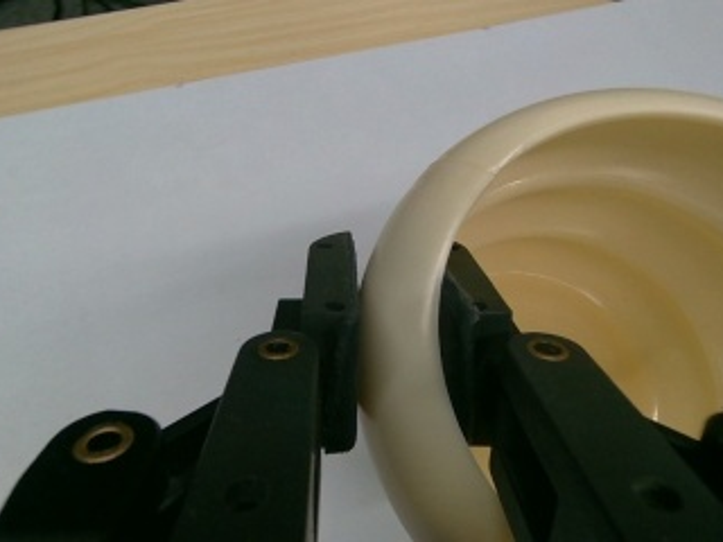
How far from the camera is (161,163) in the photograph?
26.8 centimetres

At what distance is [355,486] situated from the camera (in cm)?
20.9

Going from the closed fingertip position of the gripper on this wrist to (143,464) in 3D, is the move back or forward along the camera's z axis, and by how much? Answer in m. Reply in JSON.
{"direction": "back", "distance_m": 0.055}

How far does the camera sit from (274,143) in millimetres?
278

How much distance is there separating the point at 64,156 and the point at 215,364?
0.490 ft

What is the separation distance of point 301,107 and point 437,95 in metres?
0.083

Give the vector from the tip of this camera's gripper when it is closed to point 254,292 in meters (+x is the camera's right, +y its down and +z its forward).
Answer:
(-0.060, 0.009, 0.129)

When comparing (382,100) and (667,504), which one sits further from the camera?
(382,100)

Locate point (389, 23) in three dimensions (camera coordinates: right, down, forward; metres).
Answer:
(0.020, -0.175, 0.347)

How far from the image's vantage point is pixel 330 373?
3.09 inches

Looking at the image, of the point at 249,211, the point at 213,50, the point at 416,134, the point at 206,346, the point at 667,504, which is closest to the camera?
the point at 667,504

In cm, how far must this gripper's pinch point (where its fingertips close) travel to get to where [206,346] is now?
14.6

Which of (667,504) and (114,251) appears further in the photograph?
(114,251)

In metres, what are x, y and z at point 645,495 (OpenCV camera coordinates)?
(0.029, 0.023, 0.050)

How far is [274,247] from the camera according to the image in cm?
25.2

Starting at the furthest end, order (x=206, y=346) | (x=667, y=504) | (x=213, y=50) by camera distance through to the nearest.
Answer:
(x=213, y=50) > (x=206, y=346) > (x=667, y=504)

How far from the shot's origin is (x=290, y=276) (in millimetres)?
246

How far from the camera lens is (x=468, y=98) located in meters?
0.301

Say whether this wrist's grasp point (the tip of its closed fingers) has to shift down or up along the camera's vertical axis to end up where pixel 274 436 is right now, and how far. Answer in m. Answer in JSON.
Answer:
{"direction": "down", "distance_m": 0.017}

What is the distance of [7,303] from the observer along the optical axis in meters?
0.230

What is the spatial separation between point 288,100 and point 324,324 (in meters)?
0.241

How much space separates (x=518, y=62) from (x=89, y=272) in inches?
11.09

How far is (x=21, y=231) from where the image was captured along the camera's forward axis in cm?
24.6

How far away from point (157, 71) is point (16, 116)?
87mm

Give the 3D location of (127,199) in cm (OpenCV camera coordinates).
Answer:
(-12.5, -3.8, 25.7)

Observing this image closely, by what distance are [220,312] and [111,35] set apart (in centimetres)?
22.9

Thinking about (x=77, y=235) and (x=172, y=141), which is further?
(x=172, y=141)
